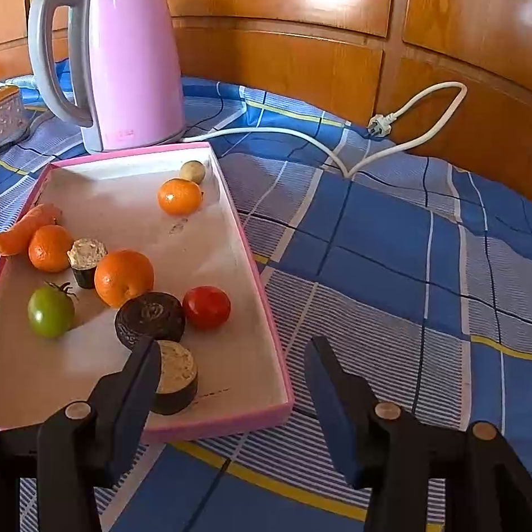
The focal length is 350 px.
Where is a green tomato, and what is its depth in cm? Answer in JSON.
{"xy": [50, 311], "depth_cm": 19.2}
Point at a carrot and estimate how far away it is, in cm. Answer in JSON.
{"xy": [23, 229], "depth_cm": 23.5}
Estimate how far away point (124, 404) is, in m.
0.078
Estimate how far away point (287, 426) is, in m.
0.172
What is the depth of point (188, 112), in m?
0.505
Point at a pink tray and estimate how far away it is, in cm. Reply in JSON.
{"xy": [261, 308], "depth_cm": 20.0}
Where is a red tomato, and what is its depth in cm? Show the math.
Pixel: (207, 307)
Edge pixels: (185, 314), (230, 300)
Size in pixels = sqrt((230 - 185)**2 + (314 - 300)**2) = 47 px
Real size ~ 2.9 cm
Distance from the camera = focal length * real size / size in pixels = 350 * 2.9 / 47 = 21.6 cm
